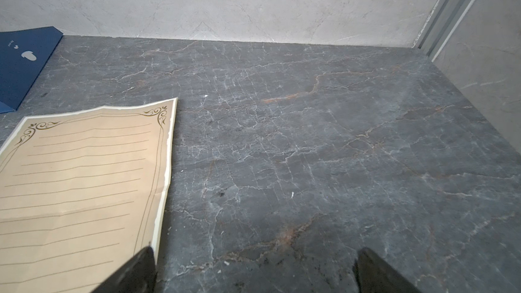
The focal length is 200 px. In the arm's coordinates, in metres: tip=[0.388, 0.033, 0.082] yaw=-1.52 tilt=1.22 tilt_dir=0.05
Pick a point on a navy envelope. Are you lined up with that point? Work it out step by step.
Navy envelope: pixel (14, 61)
Going straight down, the gripper lands at: (253, 288)
Gap right in the picture ~ -0.350 m
Gap up in the picture ~ 0.256 m
Picture right, in the arm's axes = (cos(yaw), sin(yaw)) = (cos(-1.52), sin(-1.52)) = (0.051, -0.999)
Picture up, in the arm's axes = (-sin(yaw), cos(yaw)) = (0.999, 0.051)
Move = gap right * picture right + gap up * picture up = -0.350 * (0.051, -0.999) + 0.256 * (0.999, 0.051) = (0.238, 0.363) m
Goal = tip + move = (0.388, 0.033) + (0.238, 0.363) = (0.626, 0.396) m
Length of the move = sqrt(0.238**2 + 0.363**2) = 0.434 m
Lined up (within 0.02 m)? 0.434 >= 0.02, so no
